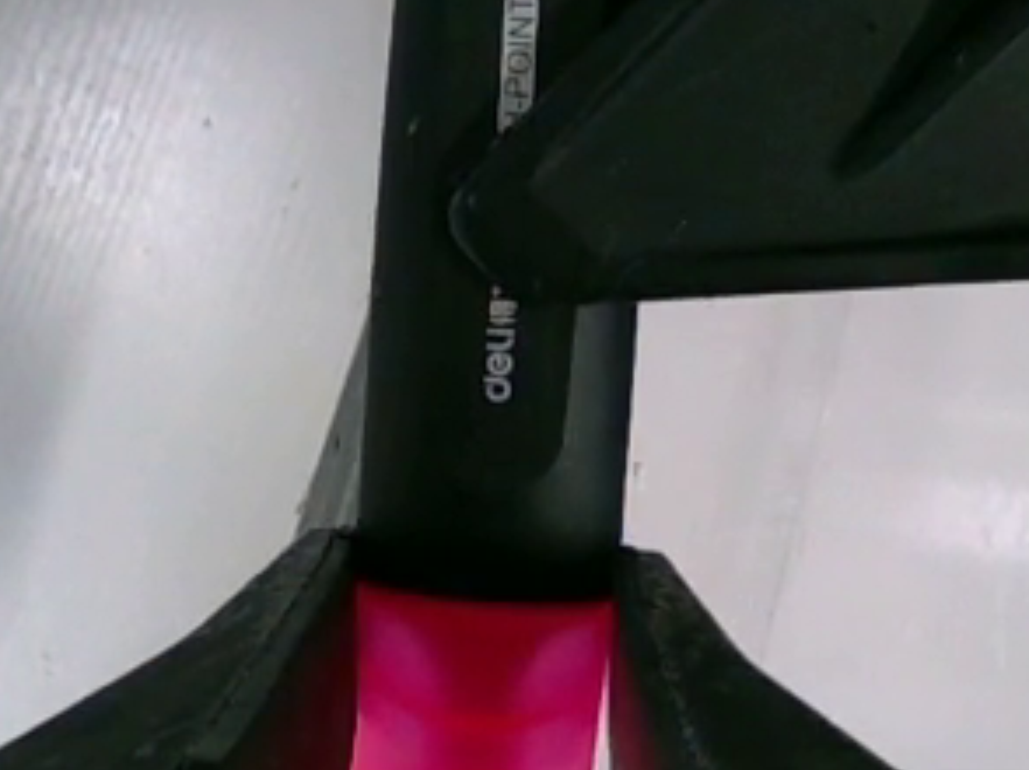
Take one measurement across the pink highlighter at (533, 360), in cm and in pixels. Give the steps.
Physical span ≈ 2.7 cm
Opposite edges: (367, 350), (633, 366)
Span in the image = √((633 − 367)² + (366 − 350)²) = 266 px
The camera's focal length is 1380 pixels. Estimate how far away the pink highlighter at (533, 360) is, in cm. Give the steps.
Distance from the camera = focal length × physical span / span in the image = 1380 × 2.7 / 266 = 14.0 cm
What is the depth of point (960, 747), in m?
0.61
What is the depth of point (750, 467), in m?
0.48
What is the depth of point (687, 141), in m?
0.12
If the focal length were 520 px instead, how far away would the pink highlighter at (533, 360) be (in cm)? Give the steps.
Distance from the camera = focal length × physical span / span in the image = 520 × 2.7 / 266 = 5.3 cm
